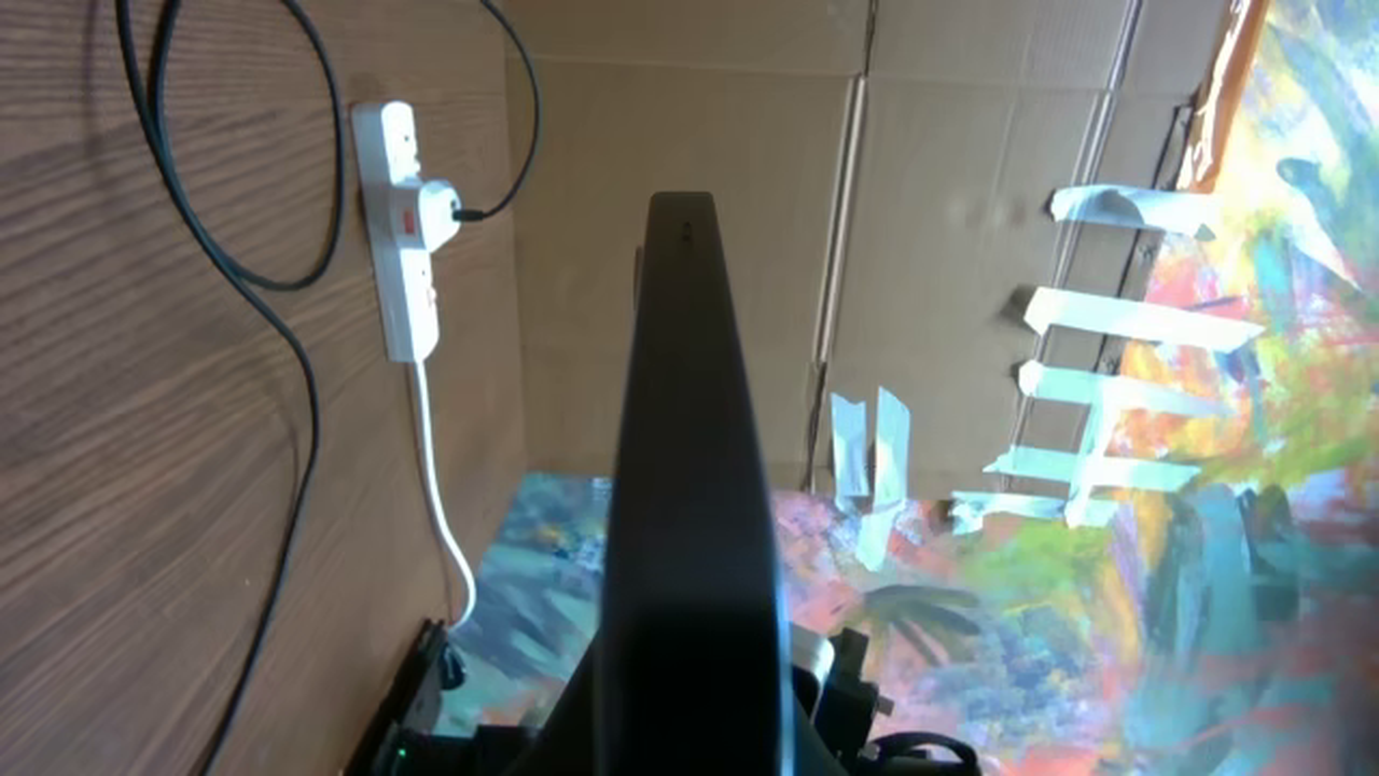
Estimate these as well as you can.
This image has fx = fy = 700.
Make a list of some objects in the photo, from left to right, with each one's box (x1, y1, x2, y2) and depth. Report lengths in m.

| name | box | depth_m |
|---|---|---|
| white power plug | [351, 101, 461, 362] | 0.525 |
| colorful painted canvas | [444, 0, 1379, 776] | 1.198 |
| cardboard sheet | [506, 0, 1226, 498] | 0.911 |
| masking tape strip | [830, 394, 870, 498] | 1.060 |
| masking tape strip | [855, 502, 907, 571] | 1.149 |
| masking tape strip | [875, 388, 911, 507] | 1.052 |
| masking tape strip | [950, 491, 1120, 535] | 1.118 |
| masking tape strip | [985, 446, 1200, 491] | 1.076 |
| masking tape strip | [1017, 360, 1230, 418] | 1.019 |
| masking tape strip | [1026, 287, 1263, 354] | 0.969 |
| masking tape strip | [1049, 185, 1220, 241] | 0.911 |
| masking tape strip | [1064, 403, 1123, 528] | 1.046 |

